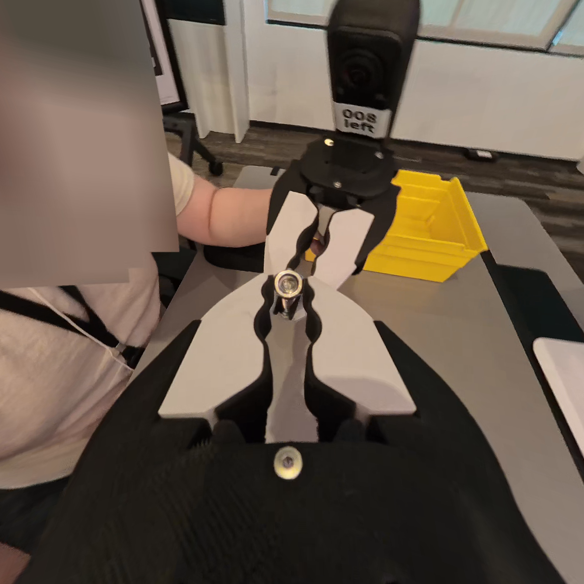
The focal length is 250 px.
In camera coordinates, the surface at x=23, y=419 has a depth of 0.2 m.
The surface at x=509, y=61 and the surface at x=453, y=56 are 0.4 m apart.
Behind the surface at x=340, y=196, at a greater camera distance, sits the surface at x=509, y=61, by 1.8 m.
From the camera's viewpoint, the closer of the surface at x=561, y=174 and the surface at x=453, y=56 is the surface at x=453, y=56.
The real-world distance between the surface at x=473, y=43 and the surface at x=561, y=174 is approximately 1.5 m.
